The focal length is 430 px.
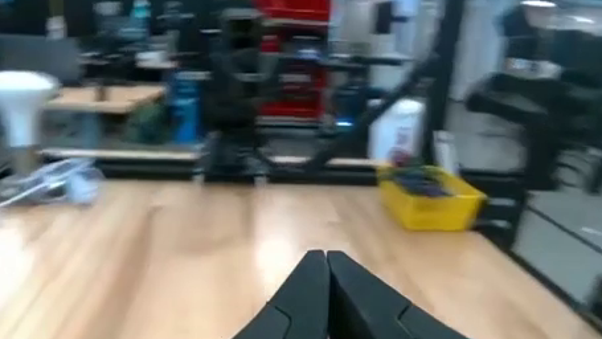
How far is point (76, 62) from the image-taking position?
2152 mm

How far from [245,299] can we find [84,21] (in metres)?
4.66

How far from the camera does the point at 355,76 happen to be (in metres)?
3.89

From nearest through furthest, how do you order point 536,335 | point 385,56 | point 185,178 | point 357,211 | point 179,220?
point 536,335 → point 179,220 → point 357,211 → point 185,178 → point 385,56

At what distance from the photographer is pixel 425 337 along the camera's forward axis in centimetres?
6.2

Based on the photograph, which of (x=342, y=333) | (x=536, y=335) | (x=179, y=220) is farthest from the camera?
(x=179, y=220)

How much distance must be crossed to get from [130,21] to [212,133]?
4.12m

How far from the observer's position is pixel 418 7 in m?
3.92

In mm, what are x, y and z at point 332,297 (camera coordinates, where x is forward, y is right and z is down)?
(84, 6, 25)

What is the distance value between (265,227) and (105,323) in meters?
0.26

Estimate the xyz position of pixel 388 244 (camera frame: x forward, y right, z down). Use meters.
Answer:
(0.560, 0.114, 0.098)

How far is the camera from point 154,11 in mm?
4339

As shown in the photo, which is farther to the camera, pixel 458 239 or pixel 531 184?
pixel 531 184

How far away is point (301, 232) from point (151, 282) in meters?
0.21

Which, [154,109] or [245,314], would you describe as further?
[154,109]

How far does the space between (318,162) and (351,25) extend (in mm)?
3327

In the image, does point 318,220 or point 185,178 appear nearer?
point 318,220

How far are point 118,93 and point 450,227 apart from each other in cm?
185.8

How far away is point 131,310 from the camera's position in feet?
1.25

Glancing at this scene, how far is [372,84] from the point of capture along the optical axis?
3.92m

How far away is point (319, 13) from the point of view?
12.504ft

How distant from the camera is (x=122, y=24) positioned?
4.32 meters

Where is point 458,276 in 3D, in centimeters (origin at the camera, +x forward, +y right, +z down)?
(49.2, 18.2, 12.3)
